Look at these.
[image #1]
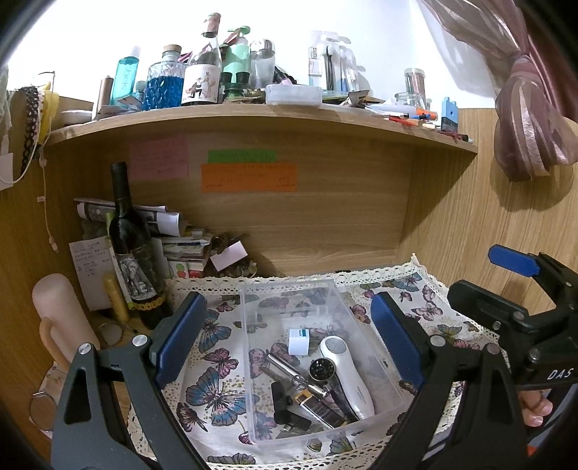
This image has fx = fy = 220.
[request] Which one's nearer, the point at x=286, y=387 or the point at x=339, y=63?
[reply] Going with the point at x=286, y=387.
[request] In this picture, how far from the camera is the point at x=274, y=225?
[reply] Close to 0.510 metres.
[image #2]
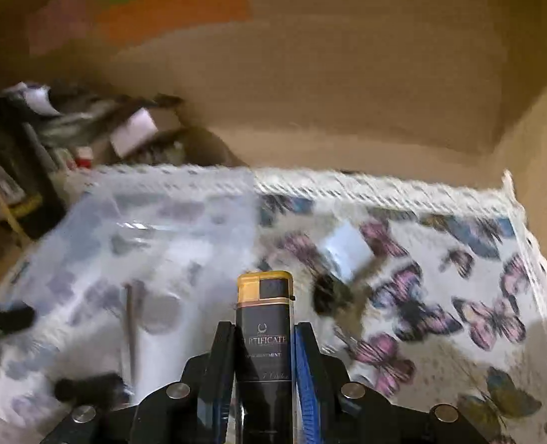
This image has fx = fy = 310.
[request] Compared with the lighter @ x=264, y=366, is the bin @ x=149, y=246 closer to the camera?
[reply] no
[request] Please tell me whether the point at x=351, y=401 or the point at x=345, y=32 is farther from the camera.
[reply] The point at x=345, y=32 is further.
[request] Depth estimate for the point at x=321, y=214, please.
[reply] Roughly 0.328 metres from the viewpoint.
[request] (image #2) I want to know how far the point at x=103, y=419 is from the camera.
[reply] 0.061 metres.
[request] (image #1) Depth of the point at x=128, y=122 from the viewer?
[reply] 0.192 metres, roughly.
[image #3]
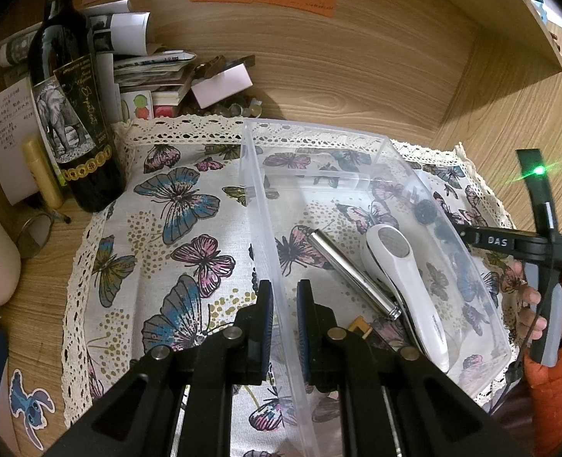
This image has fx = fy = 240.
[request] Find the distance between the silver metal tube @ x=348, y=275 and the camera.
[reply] 0.192 metres or so.
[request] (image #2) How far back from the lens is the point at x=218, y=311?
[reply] 0.239 metres.
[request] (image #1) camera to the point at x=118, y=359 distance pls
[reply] About 0.053 metres.
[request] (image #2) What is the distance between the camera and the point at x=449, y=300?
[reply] It's about 0.230 metres away.
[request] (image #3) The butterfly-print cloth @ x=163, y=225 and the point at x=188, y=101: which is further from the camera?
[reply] The point at x=188, y=101 is further away.
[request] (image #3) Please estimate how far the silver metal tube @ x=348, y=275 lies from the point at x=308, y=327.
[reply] approx 0.118 metres
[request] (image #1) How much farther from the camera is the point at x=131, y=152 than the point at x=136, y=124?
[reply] The point at x=131, y=152 is 0.172 metres farther back.
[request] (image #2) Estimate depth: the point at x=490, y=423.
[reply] Close to 0.140 metres.
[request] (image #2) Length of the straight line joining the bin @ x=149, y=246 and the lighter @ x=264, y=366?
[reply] approx 0.244 metres
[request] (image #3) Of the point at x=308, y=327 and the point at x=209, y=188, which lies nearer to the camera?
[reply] I'd say the point at x=308, y=327.
